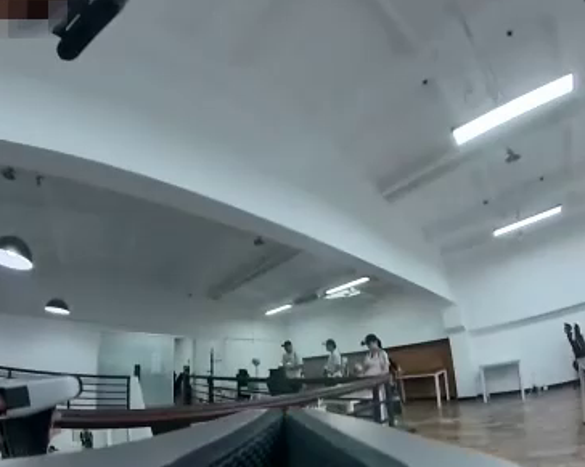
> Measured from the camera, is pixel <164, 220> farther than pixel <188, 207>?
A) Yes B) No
A)
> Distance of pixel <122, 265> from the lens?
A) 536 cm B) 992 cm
A)
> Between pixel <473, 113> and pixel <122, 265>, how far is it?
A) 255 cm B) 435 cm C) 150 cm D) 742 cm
D)
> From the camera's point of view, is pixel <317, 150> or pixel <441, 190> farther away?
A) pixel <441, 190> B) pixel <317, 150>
A)
